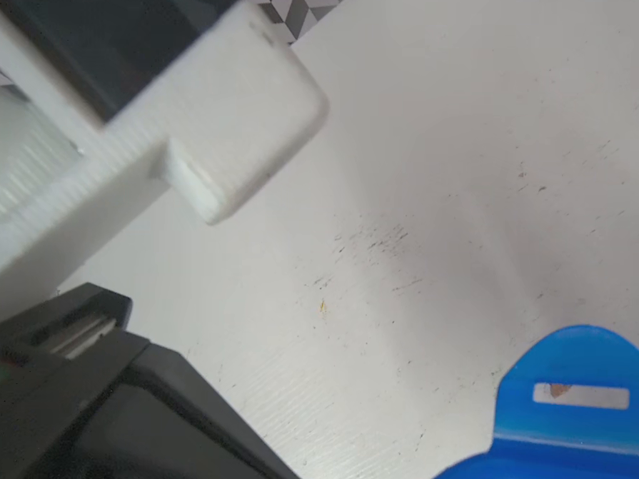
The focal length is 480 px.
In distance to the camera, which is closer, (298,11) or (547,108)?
(547,108)

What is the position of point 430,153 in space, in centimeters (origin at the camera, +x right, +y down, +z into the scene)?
(7.1, -4.7, 29.9)

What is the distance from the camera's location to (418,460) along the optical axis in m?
0.23

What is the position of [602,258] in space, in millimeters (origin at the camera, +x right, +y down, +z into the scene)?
(141, 9, 225)

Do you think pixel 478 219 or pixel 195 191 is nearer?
pixel 195 191

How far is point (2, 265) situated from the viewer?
0.286ft

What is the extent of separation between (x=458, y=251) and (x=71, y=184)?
0.21 m

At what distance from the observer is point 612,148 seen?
24.5 cm

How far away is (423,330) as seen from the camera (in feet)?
0.83

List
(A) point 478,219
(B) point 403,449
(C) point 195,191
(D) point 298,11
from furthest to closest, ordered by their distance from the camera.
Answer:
(D) point 298,11 → (A) point 478,219 → (B) point 403,449 → (C) point 195,191

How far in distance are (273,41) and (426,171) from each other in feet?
0.72

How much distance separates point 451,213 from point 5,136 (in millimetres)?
225

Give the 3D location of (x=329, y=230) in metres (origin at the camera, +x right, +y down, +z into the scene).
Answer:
(0.009, -0.003, 0.312)

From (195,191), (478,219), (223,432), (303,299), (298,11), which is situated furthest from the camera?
(298,11)

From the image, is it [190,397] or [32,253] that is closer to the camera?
[32,253]

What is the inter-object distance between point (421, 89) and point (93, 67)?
267 millimetres

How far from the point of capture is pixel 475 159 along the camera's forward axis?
0.28 metres

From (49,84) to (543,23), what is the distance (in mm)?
296

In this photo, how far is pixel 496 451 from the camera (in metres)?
0.09

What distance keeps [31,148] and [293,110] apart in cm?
4.7

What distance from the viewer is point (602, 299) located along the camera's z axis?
0.711 ft

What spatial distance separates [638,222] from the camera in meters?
0.22

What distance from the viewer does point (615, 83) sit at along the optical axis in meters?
0.26
